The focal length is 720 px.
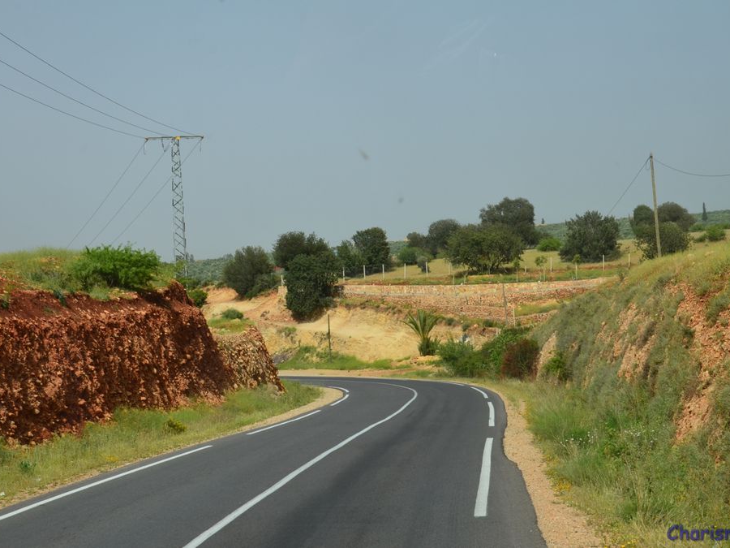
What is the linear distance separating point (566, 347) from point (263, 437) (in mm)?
15339

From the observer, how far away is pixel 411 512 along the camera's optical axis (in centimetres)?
870

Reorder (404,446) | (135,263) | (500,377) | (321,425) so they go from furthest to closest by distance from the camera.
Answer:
(500,377) > (135,263) > (321,425) > (404,446)

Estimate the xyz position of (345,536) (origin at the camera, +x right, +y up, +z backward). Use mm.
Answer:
(-202, -2780, -7691)

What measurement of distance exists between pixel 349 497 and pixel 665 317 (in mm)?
8234

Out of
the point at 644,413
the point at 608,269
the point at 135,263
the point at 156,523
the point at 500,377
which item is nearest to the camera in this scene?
the point at 156,523

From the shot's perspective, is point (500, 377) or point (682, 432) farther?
point (500, 377)

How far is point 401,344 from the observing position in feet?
236

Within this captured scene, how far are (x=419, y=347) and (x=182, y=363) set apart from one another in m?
44.5

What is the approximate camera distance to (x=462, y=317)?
7008 cm

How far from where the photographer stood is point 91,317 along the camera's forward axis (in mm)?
18828

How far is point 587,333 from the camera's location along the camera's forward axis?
2531 cm

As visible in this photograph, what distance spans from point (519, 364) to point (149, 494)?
3122 cm

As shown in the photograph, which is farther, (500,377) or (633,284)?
(500,377)

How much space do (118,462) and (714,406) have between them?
10.1 metres

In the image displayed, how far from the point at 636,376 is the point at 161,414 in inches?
485

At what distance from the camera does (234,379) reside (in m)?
27.9

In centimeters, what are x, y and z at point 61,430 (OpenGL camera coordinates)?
(-661, -341, -1576)

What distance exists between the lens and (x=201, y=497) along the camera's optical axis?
9792 mm

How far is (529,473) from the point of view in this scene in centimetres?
1147

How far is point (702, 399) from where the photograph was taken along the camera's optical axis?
10.4 metres

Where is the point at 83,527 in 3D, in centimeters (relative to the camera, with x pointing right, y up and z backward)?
(-322, -290, -829)

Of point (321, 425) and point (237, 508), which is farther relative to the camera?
point (321, 425)
